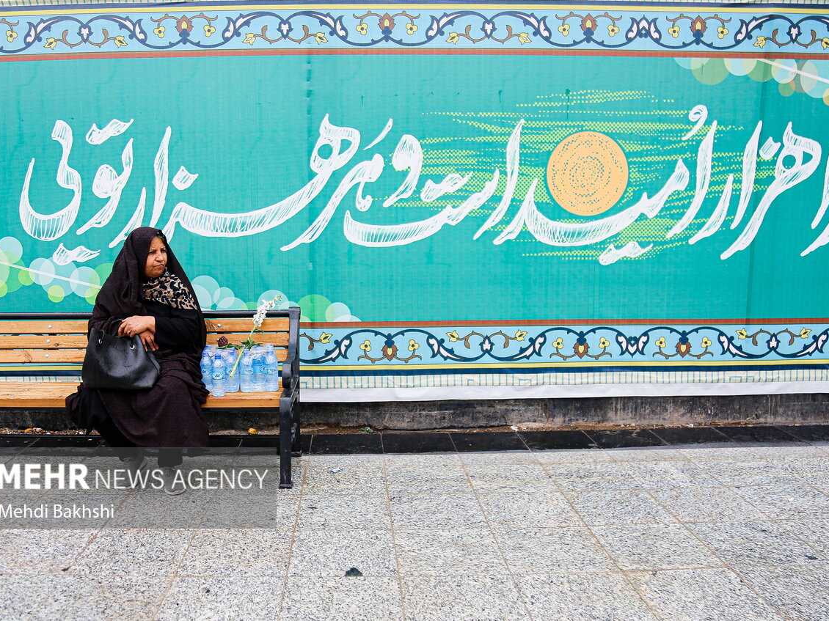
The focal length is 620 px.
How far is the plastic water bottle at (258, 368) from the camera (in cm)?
387.5
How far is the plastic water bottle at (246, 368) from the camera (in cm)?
385.0
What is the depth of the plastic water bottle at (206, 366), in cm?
380.7
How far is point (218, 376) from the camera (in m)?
3.779
